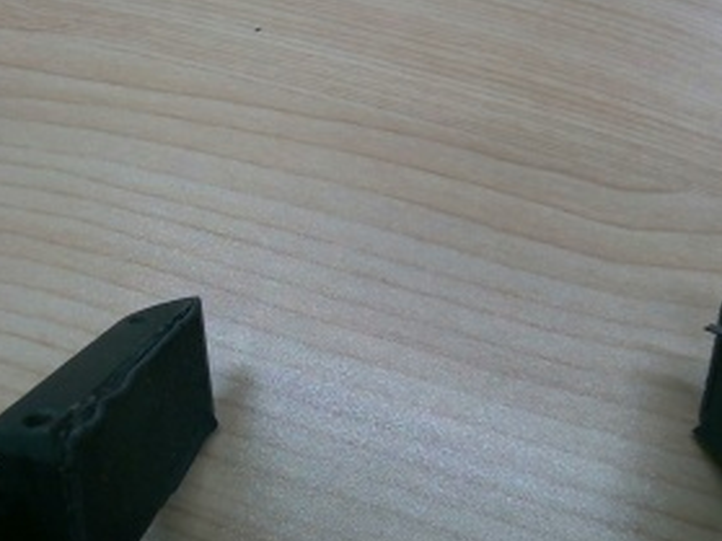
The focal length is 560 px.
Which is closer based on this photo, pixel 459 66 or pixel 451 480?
pixel 451 480

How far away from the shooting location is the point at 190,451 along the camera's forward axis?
91mm

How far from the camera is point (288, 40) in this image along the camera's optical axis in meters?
0.147

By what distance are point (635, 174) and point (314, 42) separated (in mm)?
85

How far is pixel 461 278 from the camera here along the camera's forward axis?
10.9 centimetres

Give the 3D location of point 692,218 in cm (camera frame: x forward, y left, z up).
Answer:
(11.2, -6.9, 1.1)

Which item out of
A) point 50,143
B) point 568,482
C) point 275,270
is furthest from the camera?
point 50,143

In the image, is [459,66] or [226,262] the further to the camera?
[459,66]

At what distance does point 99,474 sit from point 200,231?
0.210 feet

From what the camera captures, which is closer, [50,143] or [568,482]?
[568,482]

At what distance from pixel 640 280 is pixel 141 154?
0.111 meters

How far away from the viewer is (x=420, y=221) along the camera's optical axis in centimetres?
11.7

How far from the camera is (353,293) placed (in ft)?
0.360

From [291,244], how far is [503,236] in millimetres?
43

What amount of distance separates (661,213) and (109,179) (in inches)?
4.68

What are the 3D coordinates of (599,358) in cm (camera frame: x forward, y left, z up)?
(9.9, -4.4, -1.6)

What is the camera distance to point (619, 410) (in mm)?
94

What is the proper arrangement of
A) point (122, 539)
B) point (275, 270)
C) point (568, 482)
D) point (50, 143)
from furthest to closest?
1. point (50, 143)
2. point (275, 270)
3. point (568, 482)
4. point (122, 539)

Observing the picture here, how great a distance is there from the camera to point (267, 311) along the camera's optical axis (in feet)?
0.359

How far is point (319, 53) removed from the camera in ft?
0.470

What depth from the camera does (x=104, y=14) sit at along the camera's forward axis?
0.157 m

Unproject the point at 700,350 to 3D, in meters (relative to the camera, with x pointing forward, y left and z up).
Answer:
(0.098, -0.063, -0.015)

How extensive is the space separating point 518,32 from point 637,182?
0.053 meters
